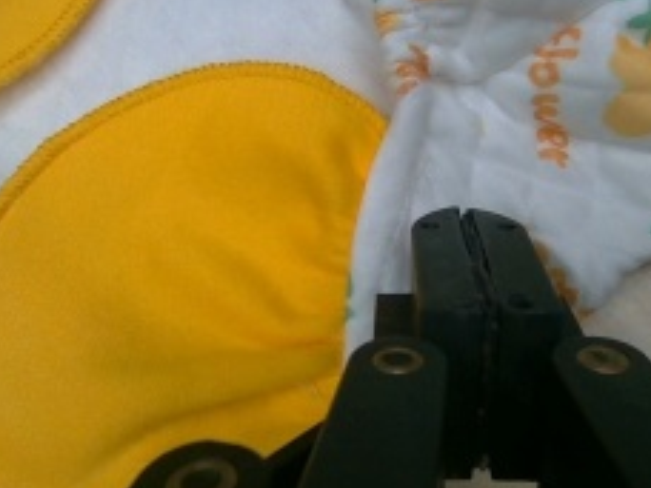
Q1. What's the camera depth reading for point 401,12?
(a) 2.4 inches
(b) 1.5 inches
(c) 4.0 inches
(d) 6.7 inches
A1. (c) 4.0 inches

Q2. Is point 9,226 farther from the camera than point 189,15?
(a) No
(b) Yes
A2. (a) No

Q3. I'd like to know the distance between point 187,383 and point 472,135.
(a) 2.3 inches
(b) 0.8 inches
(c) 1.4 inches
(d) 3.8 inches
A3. (a) 2.3 inches

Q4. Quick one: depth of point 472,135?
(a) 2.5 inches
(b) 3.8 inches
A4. (b) 3.8 inches

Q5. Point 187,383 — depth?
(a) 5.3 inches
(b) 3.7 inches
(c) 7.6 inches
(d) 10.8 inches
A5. (b) 3.7 inches

